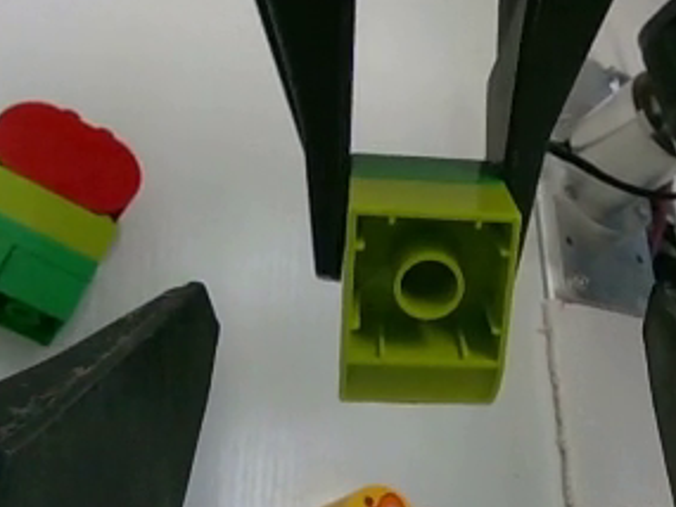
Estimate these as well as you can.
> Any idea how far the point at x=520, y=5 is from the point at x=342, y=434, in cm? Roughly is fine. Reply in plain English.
A string stretched from the point at x=520, y=5 to the point at x=342, y=434 would measure 31 centimetres.
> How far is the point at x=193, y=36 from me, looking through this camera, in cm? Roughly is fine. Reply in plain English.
Looking through the camera, the point at x=193, y=36 is about 51 centimetres away.
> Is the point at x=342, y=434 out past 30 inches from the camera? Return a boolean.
False
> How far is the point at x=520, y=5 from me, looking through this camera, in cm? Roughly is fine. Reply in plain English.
The point at x=520, y=5 has a depth from the camera of 18 centimetres.
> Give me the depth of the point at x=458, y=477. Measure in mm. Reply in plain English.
The point at x=458, y=477 is at a depth of 470 millimetres.
